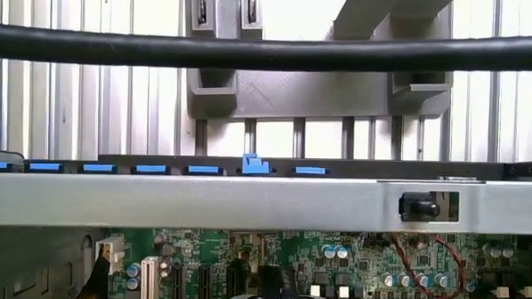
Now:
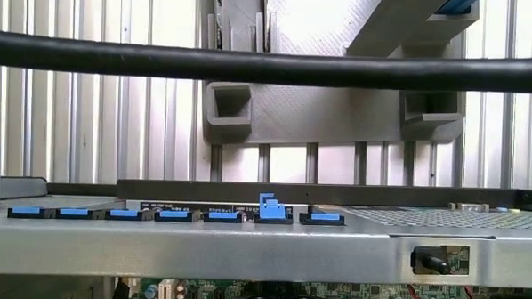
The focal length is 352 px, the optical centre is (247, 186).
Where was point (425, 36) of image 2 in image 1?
[412, 8]
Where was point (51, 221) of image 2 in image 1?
[18, 173]
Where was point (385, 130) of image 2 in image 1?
[373, 103]
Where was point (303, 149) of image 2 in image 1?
[290, 124]
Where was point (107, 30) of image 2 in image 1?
[86, 1]
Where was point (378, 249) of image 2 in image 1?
[365, 195]
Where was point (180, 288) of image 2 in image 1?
[163, 266]
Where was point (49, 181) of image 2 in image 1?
[26, 157]
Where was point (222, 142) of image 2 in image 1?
[207, 117]
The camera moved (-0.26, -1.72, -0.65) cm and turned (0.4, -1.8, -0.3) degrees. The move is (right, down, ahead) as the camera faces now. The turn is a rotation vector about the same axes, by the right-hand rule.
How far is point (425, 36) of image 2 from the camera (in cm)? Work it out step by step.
Match in image 1: (412, 8)
Lens distortion: small
With the camera's turn undone = (412, 8) rotated by (-0.4, 1.8, 0.3) degrees = (426, 9)
Parallax in y = 9 - 36 = -27 px
Pixels from centre = 9 - 186 = -177 px
Depth = (focal length * move down - pixels from centre * move ahead) / parallax = (352 * (-1.72) - (-177) * (-0.65)) / (-27) = (-605.44 - 115.05) / (-27) = -720.49 / (-27) = 26.7 cm
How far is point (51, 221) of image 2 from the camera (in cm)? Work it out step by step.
Match in image 1: (18, 173)
Lens distortion: small
With the camera's turn undone = (18, 173) rotated by (-0.4, 1.8, 0.3) degrees = (34, 175)
Parallax in y = 175 - 221 = -46 px
Pixels from centre = 175 - 186 = -11 px
Depth = (focal length * move down - pixels from centre * move ahead) / parallax = (352 * (-1.72) - (-11) * (-0.65)) / (-46) = (-605.44 - 7.15) / (-46) = -612.59 / (-46) = 13.3 cm
